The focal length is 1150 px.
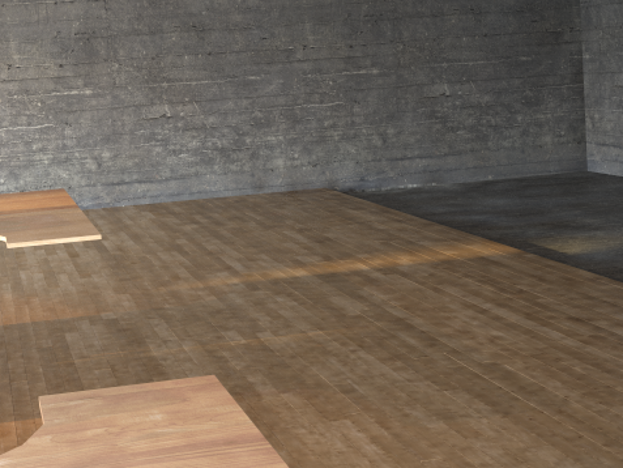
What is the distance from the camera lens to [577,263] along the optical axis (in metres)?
7.76

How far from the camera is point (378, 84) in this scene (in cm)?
1206

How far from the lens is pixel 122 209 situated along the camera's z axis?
1117 centimetres

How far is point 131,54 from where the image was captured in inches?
444

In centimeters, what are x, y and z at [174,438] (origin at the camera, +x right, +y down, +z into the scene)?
(-25, 37, 210)

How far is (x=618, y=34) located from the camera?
11963 millimetres

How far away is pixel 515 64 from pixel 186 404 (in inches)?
420

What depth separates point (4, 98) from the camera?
36.0 ft

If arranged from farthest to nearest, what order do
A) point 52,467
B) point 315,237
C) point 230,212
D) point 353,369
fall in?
point 230,212 > point 315,237 > point 353,369 > point 52,467

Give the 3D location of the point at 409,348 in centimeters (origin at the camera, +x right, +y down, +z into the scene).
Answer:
(45, 53, 553)

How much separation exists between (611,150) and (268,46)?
3773mm

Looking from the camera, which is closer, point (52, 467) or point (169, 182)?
point (52, 467)

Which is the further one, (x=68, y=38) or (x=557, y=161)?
(x=557, y=161)

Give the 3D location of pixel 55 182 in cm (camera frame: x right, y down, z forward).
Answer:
(-253, -51, 1123)

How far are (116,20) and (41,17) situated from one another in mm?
746

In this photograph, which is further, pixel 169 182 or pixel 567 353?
pixel 169 182

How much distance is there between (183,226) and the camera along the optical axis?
9.81 meters

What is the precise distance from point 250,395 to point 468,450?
1.10 m

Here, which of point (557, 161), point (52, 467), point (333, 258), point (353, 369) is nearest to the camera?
point (52, 467)

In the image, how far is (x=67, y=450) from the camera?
206 centimetres

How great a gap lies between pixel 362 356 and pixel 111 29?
6685 mm

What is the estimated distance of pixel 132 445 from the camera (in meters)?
2.08

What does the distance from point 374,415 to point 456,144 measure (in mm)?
8106
